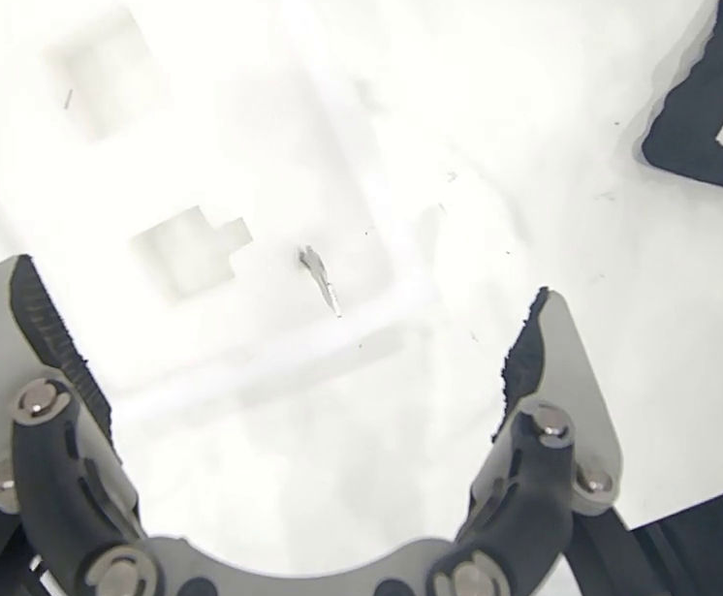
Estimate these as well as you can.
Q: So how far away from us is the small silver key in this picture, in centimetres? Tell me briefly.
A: The camera is 21.5cm from the small silver key.
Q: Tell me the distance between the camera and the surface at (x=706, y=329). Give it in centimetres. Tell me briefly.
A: 26.4cm from the camera.
